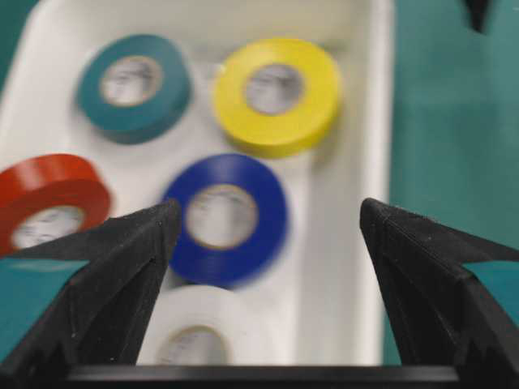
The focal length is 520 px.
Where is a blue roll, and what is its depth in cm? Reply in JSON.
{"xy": [227, 218], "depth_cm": 29.0}
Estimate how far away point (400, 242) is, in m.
0.120
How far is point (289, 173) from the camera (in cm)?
29.8
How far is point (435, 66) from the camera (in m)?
0.312
